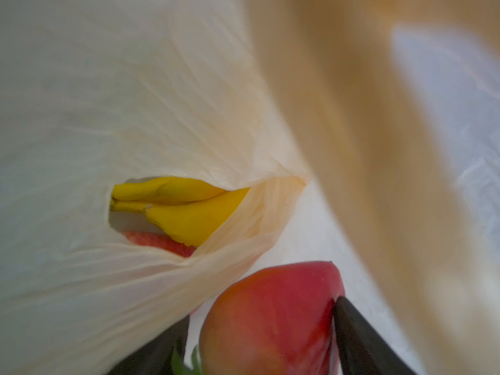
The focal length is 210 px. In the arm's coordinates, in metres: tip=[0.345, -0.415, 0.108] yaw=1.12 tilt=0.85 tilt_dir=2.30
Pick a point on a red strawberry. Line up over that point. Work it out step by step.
Red strawberry: at (271, 323)
Where the gripper would land: (262, 311)
Offset right in the picture ~ -0.005 m (as if seen from straight overhead; perspective puts the point's pixel right of the landing spot)
Offset up in the picture ~ 0.000 m
Picture right, in the arm's axes = (cos(yaw), sin(yaw)) = (cos(1.12), sin(1.12)) = (0.436, 0.900)
Picture up, in the arm's axes = (-sin(yaw), cos(yaw)) = (-0.900, 0.436)
Move = offset right * picture right + offset up * picture up = -0.005 * (0.436, 0.900) + 0.000 * (-0.900, 0.436) = (-0.002, -0.005) m
Target = tip + move = (0.345, -0.415) + (-0.002, -0.005) = (0.343, -0.420) m
Distance to move = sqrt((-0.002)**2 + (-0.005)**2) = 0.005 m
Already lined up (within 0.02 m)? 0.005 < 0.02, so yes
